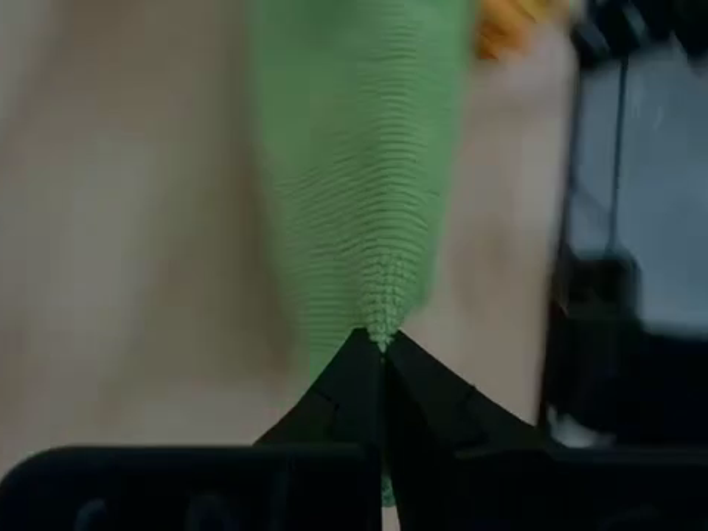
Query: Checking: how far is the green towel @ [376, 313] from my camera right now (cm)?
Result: around 10.6 centimeters
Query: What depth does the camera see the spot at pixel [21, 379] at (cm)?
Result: around 15.2 centimeters
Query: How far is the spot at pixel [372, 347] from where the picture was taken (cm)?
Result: around 9.1 centimeters
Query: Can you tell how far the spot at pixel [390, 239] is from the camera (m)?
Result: around 0.111 meters
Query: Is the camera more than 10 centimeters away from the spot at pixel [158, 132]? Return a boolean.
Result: true
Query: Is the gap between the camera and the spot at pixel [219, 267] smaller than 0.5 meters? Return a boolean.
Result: true
